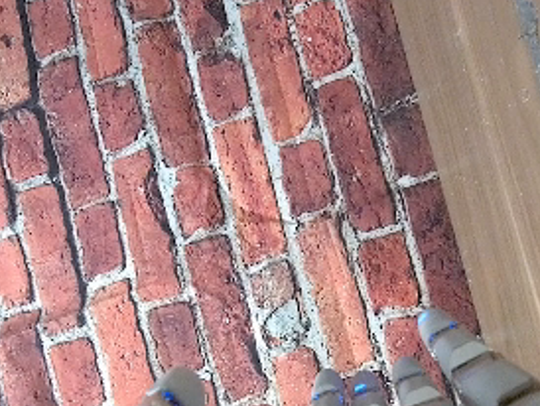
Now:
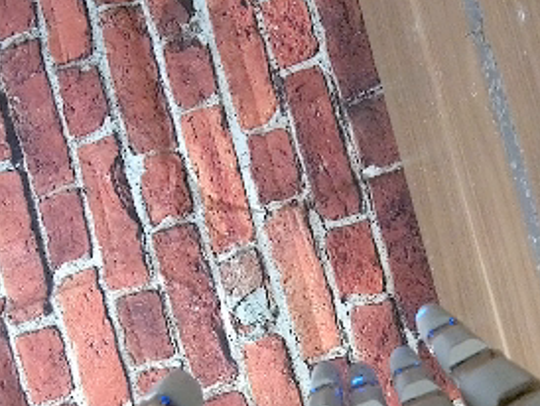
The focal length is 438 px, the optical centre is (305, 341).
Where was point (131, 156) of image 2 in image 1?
[164, 169]
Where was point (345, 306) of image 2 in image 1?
[379, 319]
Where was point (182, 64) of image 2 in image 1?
[215, 77]
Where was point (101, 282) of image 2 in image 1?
[133, 294]
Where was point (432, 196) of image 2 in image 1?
[472, 205]
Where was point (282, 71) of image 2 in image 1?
[316, 82]
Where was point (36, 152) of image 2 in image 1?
[72, 166]
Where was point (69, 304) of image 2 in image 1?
[102, 316]
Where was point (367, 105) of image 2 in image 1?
[402, 114]
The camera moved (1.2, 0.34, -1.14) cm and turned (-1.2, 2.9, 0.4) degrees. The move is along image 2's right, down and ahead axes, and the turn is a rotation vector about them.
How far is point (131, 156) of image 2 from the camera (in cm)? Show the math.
Same point in image 1: (164, 169)
Lens distortion: small, but non-square pixels can throw off triangulation
Depth ≈ 55.7 cm
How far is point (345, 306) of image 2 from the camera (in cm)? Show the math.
Same point in image 1: (379, 319)
Lens distortion: small
Corrected for the turn = (379, 319) rotated by (1.2, -2.9, -0.4) degrees = (356, 310)
Disparity in x = 356 − 345 = 11 px
Pixels from centre = 356 − 305 = 51 px
Depth = (focal length × move right − pixels from centre × move ahead) / disparity = (438 × 1.2 − 51 × (-1.14)) / 11 = (525.6 − (-58.14)) / 11 = 583.74 / 11 = 53.1 cm
